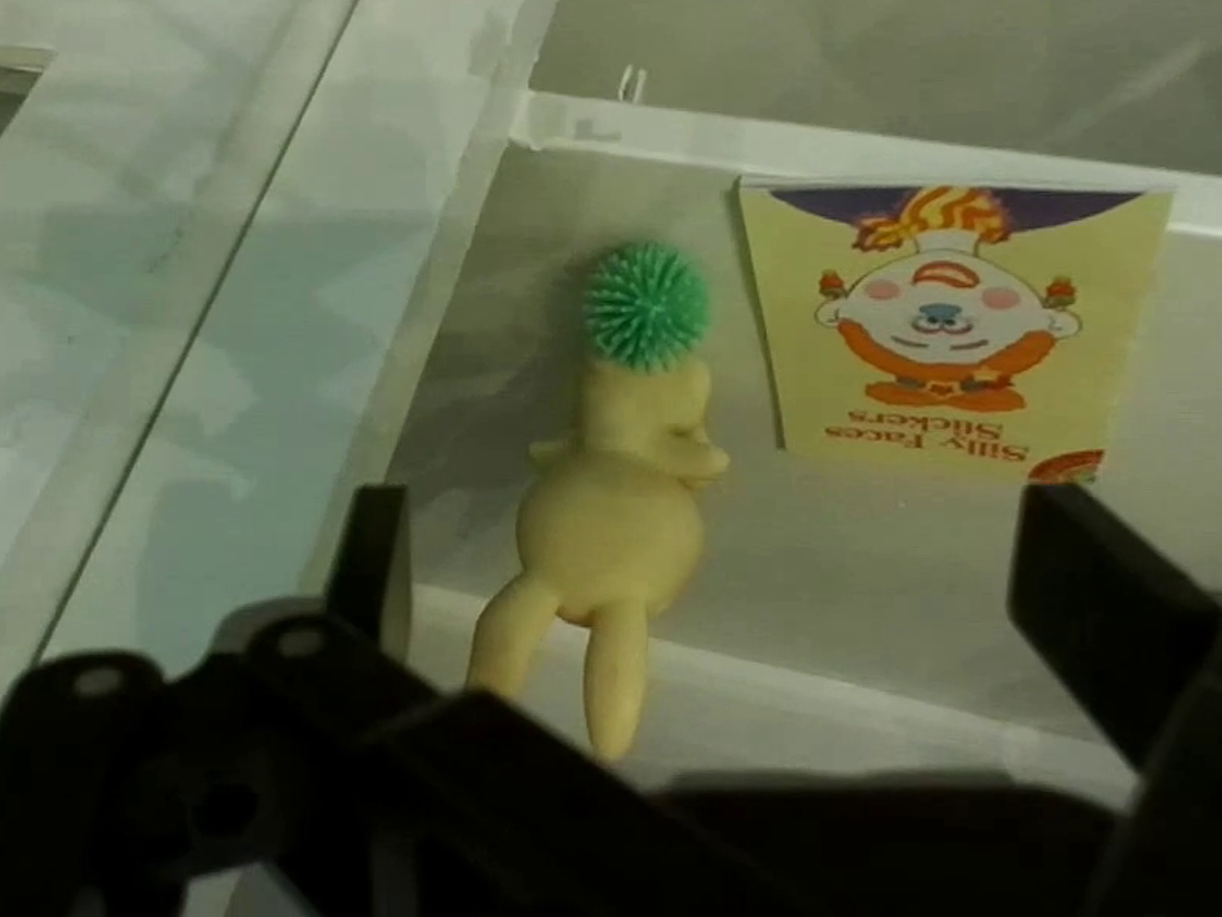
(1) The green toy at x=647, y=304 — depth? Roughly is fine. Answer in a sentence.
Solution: In camera coordinates, the green toy at x=647, y=304 has a depth of 13 inches.
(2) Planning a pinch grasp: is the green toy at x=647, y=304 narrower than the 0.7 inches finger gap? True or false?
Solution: false
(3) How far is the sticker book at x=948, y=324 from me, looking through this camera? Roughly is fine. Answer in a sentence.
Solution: From the viewpoint of this photo, the sticker book at x=948, y=324 is 13 inches away.
